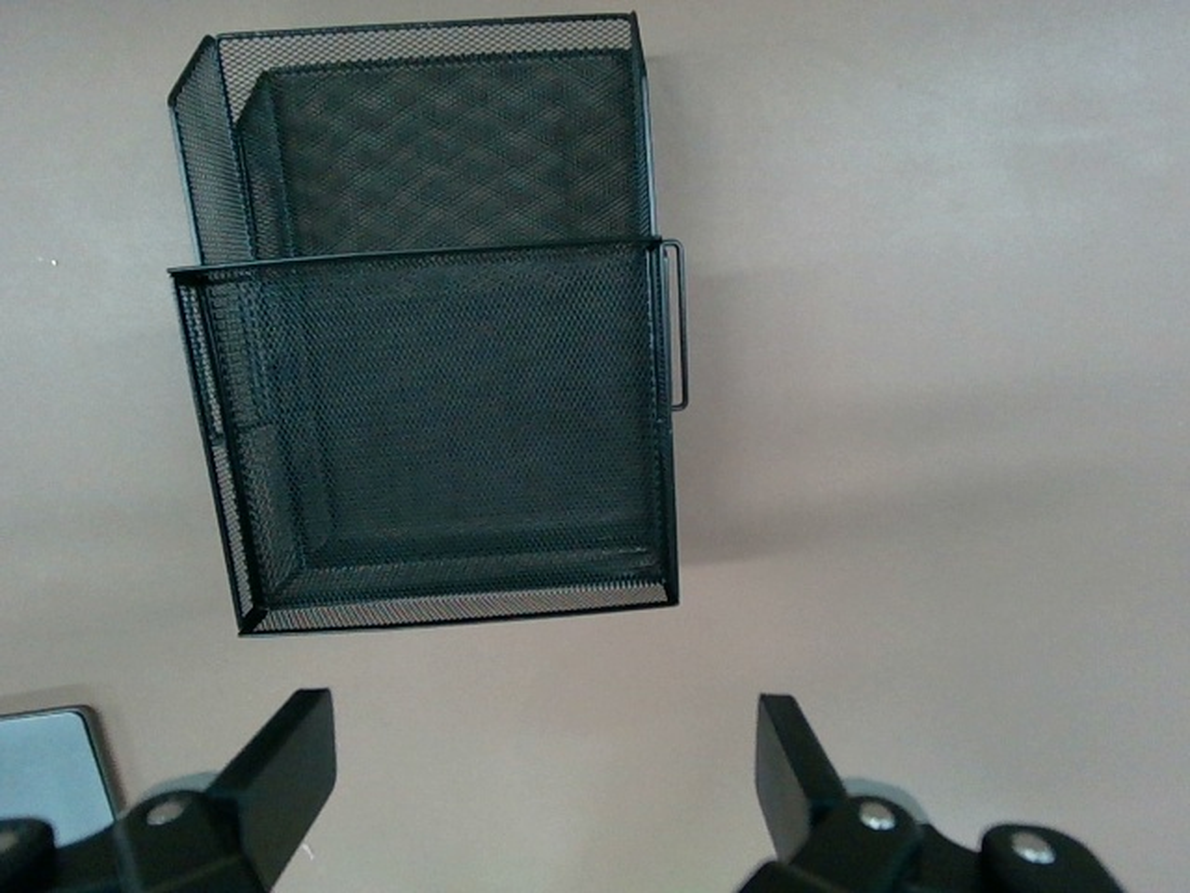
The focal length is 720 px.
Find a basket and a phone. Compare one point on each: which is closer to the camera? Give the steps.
Basket: at (423, 306), depth ≈ 50.2 cm
Phone: at (56, 771), depth ≈ 57.1 cm
Comparison: 50.2 < 57.1
Answer: basket
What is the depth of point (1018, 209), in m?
0.509
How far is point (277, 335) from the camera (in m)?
0.461
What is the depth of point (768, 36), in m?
0.481
